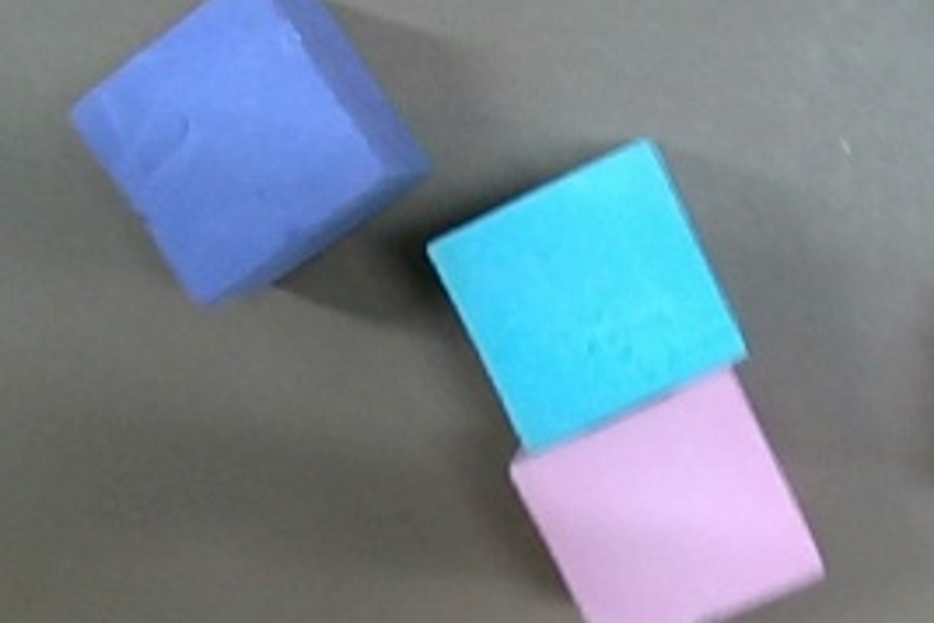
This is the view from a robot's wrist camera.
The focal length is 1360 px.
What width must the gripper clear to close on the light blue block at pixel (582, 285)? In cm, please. 6.1 cm.
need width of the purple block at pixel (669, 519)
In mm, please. 62 mm.
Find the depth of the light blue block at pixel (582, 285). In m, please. 0.338 m.
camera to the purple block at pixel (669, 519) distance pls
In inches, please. 13.6 in.
